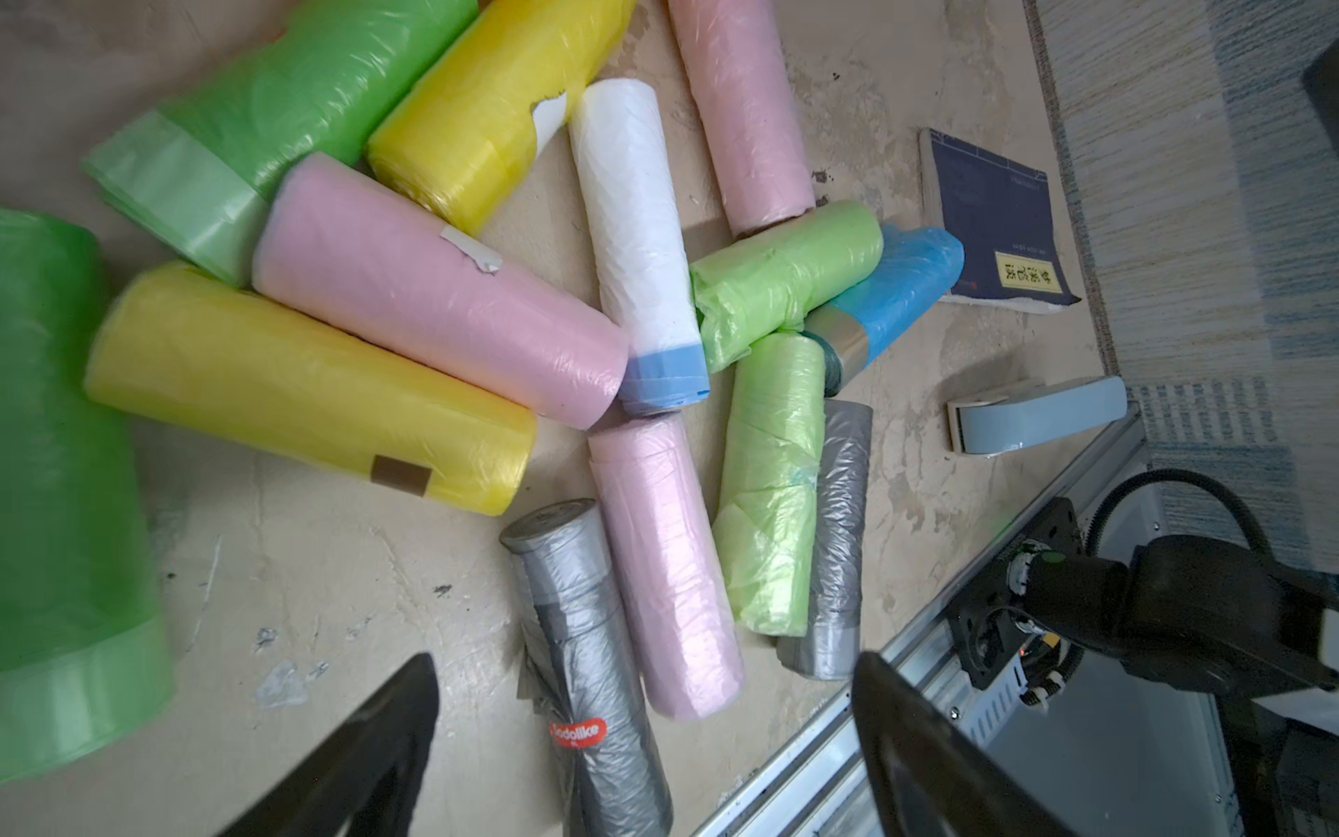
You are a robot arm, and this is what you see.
In a right-to-left scan of the image, is the yellow roll at (206,358) met before or after the midpoint?
Answer: after
If a scanner moves across this frame left to right, which of the green roll at (760,283) or the pink roll at (360,259) gets scanned earlier?
Answer: the pink roll
To wedge a folded napkin into the gap between the green roll at (760,283) and the yellow roll at (206,358), which side of the yellow roll at (206,358) should it go against, from the camera's view: left or right?
Answer: right
Assuming the green roll at (760,283) and the pink roll at (360,259) were identical in real size, which would cover fewer pixels, the pink roll at (360,259) or the green roll at (760,283)?
Answer: the green roll
